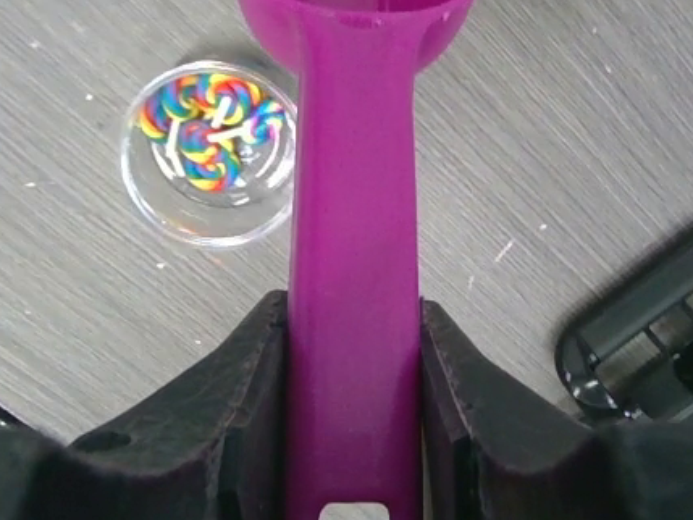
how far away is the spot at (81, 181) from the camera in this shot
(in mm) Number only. 365
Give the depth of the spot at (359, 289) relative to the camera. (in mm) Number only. 112
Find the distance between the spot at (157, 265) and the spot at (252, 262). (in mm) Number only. 51
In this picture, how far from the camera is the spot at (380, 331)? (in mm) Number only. 112
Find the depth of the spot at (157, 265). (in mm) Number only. 384
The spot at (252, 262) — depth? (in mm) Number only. 387
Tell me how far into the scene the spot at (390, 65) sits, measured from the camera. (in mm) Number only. 116
